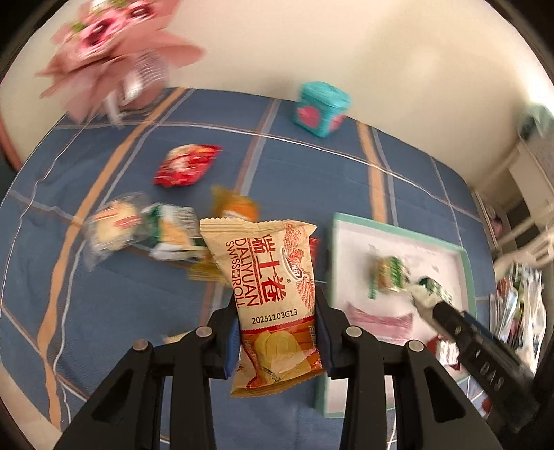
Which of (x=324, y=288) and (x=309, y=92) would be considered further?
(x=309, y=92)

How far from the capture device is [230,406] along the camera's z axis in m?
0.158

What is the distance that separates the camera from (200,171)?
0.254m

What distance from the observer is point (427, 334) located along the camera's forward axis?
0.739 ft

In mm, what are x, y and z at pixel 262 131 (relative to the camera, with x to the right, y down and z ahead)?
(-23, -183, 331)

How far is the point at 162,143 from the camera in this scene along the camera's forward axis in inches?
11.29

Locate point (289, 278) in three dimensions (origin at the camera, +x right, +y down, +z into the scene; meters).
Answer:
(0.006, 0.019, 0.097)

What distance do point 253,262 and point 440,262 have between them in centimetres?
35.3

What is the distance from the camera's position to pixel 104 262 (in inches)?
7.62

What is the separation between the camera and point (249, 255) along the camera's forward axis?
0.099 m

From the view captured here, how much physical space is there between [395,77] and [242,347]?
52.7cm

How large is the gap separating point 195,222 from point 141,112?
1.046 feet

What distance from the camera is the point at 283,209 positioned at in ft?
0.886

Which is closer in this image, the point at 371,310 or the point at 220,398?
the point at 220,398

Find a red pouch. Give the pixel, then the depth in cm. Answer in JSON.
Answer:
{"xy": [185, 165], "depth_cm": 23.3}

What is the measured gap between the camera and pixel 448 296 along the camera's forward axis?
0.230m

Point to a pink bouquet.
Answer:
(114,52)

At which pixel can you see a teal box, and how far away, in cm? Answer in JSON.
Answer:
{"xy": [320, 108], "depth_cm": 30.6}

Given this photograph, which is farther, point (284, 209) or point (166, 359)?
point (284, 209)

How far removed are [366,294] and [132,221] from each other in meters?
0.277
